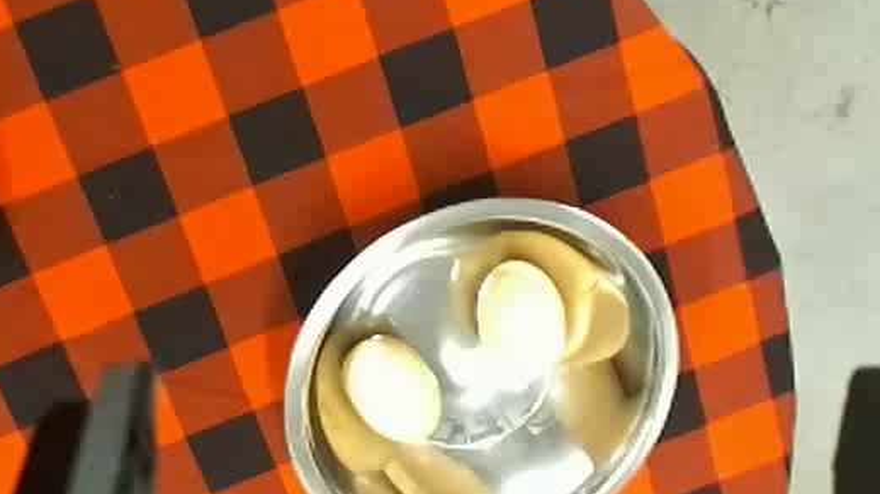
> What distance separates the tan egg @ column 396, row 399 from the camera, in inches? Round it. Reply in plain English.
Estimated at 26 inches.
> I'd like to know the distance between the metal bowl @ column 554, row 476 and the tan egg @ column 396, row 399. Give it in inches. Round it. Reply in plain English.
That's roughly 4 inches.
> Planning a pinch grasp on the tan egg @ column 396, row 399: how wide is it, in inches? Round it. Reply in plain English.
The tan egg @ column 396, row 399: about 2 inches.
